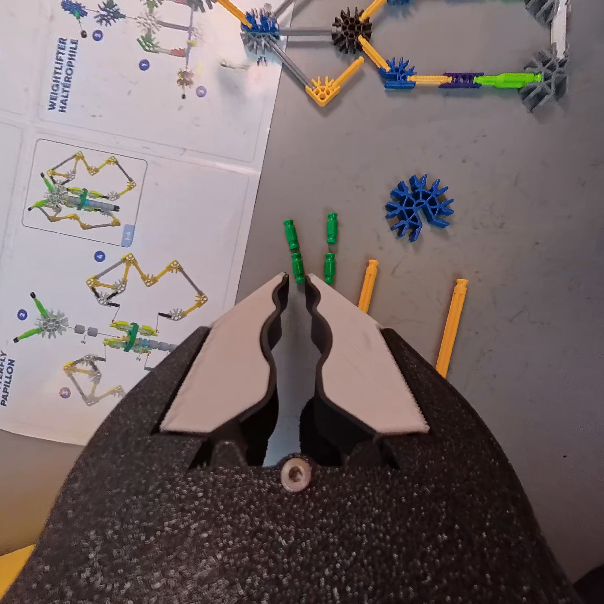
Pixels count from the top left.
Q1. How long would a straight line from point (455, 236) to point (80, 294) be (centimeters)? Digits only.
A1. 23.3

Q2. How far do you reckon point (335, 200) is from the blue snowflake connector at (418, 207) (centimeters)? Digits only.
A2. 4.9

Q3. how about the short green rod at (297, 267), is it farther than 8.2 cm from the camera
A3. yep

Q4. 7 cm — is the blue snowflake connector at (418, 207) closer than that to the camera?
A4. nope

